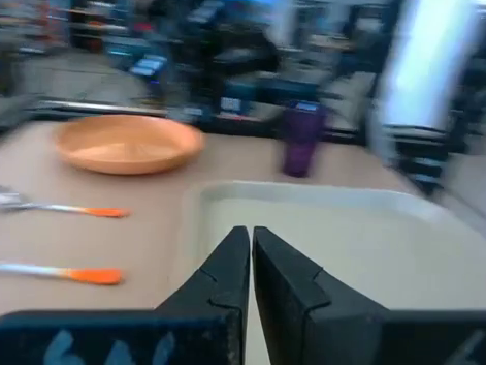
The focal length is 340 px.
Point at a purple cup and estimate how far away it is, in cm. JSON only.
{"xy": [304, 116], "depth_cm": 51.6}
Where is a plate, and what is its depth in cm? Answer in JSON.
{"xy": [117, 144], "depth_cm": 60.5}
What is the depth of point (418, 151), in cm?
75.7
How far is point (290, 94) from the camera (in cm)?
93.8
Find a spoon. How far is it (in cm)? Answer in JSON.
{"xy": [4, 199], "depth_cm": 40.7}
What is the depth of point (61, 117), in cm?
70.5
